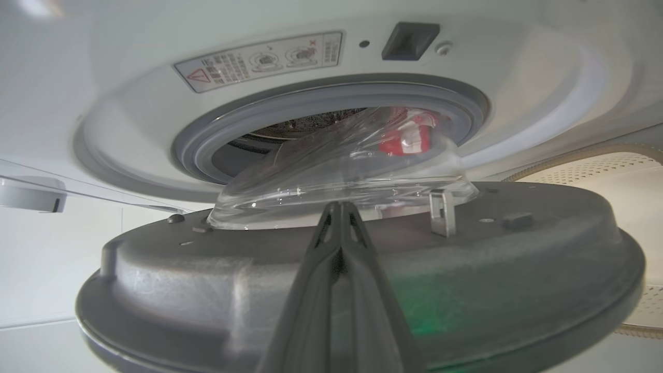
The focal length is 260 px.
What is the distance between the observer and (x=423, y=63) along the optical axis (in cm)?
12.9

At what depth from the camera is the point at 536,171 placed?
1.174 ft

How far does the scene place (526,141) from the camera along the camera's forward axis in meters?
0.26

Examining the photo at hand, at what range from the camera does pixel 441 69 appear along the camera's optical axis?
0.13 m

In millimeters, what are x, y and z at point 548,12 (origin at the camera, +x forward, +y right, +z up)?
(92, 82, 72)

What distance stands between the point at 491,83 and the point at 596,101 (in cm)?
8.8

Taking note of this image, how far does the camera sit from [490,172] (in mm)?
388

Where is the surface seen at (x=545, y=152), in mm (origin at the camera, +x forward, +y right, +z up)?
(296, 252, 62)

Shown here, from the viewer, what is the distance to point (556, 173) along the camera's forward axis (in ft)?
1.14

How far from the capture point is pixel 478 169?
0.37 meters

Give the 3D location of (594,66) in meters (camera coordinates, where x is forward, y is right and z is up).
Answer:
(0.127, 0.139, 0.073)

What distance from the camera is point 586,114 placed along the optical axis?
18.6cm

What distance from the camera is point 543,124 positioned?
218 mm
